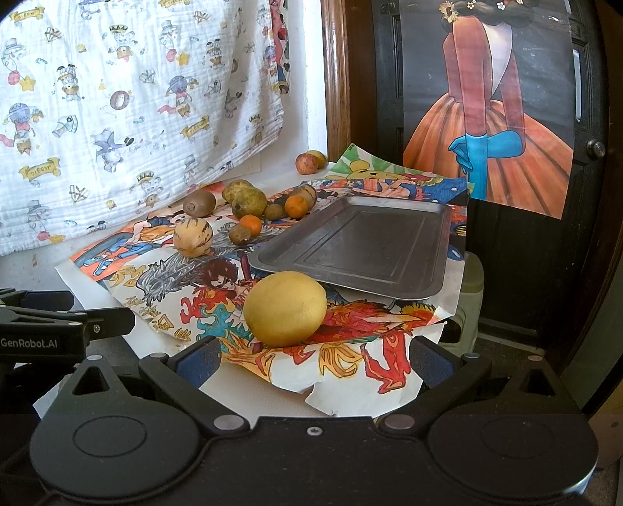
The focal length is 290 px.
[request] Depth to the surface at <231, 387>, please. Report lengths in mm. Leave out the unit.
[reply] 181
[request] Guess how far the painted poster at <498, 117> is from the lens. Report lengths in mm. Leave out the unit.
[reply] 683
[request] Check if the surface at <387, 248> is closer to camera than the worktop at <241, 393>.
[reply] No
